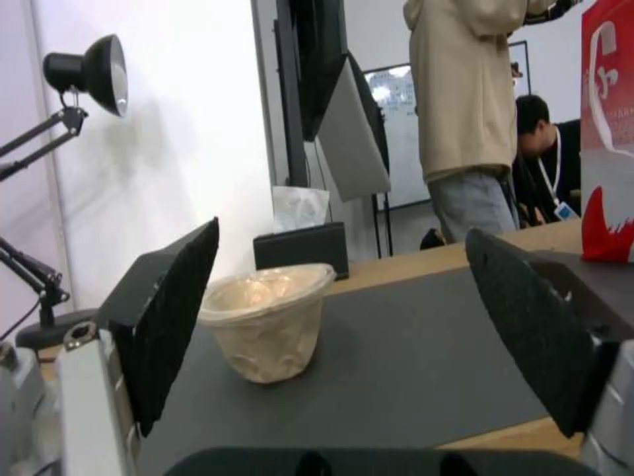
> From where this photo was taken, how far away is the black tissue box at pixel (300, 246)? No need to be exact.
674 millimetres
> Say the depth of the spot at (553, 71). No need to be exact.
2985 millimetres
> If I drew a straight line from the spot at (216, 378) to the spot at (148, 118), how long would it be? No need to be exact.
687 millimetres
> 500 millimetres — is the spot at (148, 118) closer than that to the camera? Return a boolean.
False
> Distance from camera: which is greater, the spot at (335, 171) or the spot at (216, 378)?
The spot at (335, 171)
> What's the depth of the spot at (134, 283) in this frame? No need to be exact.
86 millimetres
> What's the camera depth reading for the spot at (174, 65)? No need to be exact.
835 millimetres
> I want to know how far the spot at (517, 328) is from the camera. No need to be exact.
96 millimetres
